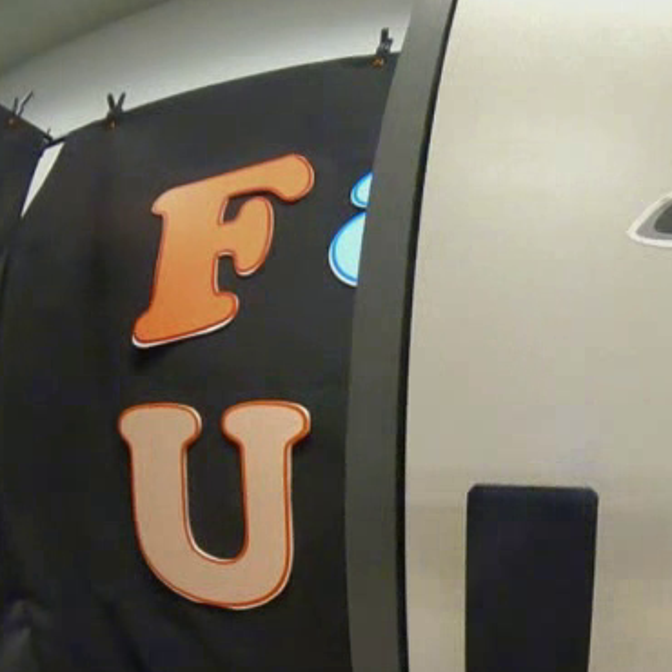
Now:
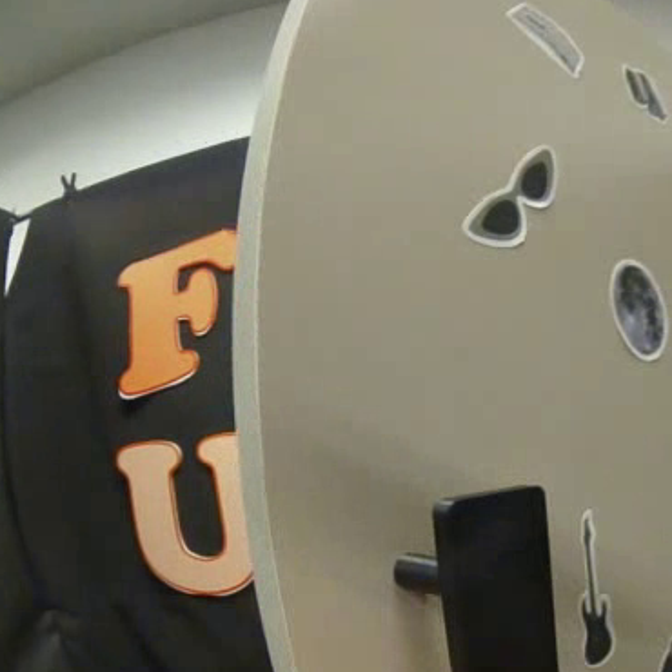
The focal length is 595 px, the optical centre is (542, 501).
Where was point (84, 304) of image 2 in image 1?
[109, 234]
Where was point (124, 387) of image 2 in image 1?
[139, 333]
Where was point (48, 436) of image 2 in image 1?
[42, 388]
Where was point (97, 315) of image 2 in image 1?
[122, 246]
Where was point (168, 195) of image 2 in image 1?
[228, 116]
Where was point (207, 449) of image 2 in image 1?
[236, 420]
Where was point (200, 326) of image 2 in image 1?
[246, 264]
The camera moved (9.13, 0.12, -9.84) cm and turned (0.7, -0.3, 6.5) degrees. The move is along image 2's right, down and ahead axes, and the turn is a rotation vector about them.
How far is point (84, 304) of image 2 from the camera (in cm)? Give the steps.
In image 1: (109, 234)
Lens distortion: too large to triangulate
Depth by eye ≈ 80.8 cm
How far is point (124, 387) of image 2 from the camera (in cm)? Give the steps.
In image 1: (139, 333)
Lens distortion: too large to triangulate
Depth by eye ≈ 81.4 cm
